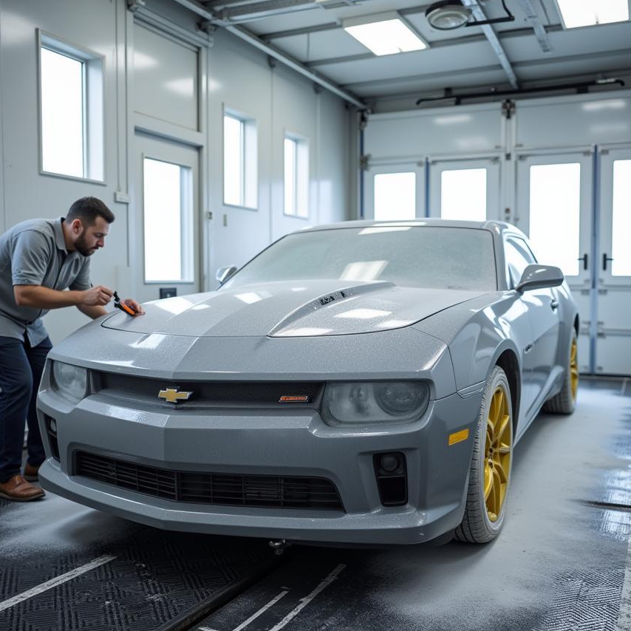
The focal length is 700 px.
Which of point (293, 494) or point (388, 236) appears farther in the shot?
point (388, 236)

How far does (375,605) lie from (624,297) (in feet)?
22.3

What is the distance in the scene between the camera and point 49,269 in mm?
3308

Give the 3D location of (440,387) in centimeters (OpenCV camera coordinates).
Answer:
(37, 21, 203)

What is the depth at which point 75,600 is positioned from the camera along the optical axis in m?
2.19

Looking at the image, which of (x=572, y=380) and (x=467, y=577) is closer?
(x=467, y=577)

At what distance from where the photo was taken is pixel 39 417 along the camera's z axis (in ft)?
8.73

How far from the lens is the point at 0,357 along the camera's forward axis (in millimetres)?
3264

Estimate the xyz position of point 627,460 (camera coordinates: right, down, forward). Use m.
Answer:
(1.77, 0.82, 3.92)

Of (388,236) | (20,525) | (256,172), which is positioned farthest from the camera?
(256,172)

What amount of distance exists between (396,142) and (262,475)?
767 centimetres

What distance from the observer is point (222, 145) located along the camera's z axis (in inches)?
262

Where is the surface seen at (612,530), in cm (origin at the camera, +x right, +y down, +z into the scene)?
(120, 87, 280)

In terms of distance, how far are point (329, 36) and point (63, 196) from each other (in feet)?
11.6

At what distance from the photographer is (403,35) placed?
694 cm

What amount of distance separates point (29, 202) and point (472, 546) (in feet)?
11.5

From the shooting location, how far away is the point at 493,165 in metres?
8.57

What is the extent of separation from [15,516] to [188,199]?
3827 millimetres

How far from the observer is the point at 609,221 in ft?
26.2

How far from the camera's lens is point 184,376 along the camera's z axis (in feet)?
6.98

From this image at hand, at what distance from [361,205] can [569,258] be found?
2772mm

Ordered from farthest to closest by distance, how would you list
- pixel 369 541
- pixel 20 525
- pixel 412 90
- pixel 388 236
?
pixel 412 90 → pixel 388 236 → pixel 20 525 → pixel 369 541
